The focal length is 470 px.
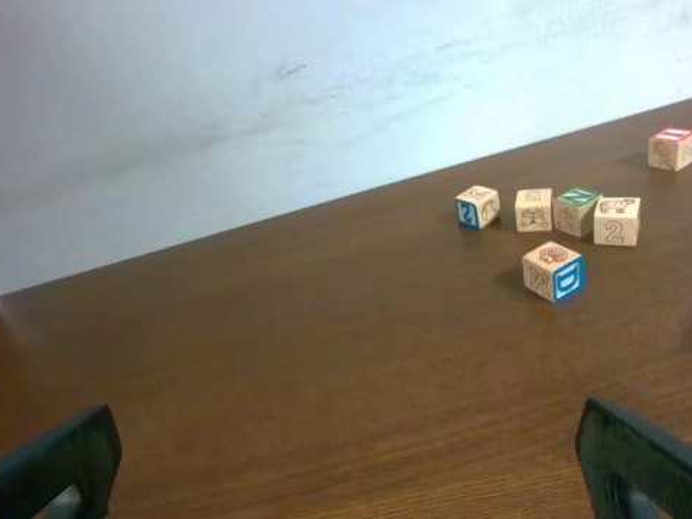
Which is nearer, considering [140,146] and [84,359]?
[84,359]

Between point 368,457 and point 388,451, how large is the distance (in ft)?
0.042

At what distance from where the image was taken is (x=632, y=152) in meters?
0.506

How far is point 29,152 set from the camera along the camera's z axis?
57.6 cm

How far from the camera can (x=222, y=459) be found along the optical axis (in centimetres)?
31.2

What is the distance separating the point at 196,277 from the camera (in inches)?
21.59

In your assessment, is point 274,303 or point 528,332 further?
point 274,303

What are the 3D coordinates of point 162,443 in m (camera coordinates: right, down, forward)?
(-0.133, 0.134, 0.339)

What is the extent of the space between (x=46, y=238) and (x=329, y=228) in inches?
15.59

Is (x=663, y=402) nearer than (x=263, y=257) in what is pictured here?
Yes

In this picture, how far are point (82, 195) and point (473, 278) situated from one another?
1.660 ft

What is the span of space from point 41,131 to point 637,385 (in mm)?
655

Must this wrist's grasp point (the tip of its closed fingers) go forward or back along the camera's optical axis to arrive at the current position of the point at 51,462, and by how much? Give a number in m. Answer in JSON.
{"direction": "back", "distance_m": 0.022}

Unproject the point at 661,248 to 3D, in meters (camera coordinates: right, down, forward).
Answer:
(0.249, -0.009, 0.363)

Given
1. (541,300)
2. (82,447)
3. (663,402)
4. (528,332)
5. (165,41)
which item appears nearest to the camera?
(82,447)

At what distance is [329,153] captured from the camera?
59.5cm

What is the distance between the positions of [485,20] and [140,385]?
0.517 m

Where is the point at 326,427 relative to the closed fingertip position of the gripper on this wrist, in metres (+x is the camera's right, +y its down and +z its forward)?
(-0.013, 0.077, 0.214)

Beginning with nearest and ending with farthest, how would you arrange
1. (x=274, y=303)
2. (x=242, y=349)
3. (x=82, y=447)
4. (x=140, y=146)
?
(x=82, y=447) < (x=242, y=349) < (x=274, y=303) < (x=140, y=146)

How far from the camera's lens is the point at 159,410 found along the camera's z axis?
0.371 metres

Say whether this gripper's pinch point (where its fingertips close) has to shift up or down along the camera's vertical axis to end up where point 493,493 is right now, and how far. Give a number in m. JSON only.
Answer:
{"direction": "down", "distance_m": 0.088}

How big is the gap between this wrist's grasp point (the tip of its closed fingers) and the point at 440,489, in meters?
0.187

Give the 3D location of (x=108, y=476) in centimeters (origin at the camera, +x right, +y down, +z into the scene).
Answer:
(-4.6, 4.2, 9.1)

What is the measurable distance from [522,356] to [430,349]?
64 millimetres

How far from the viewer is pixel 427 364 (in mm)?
330

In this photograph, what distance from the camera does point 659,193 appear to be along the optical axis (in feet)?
1.399

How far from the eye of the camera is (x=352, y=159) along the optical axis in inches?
23.61
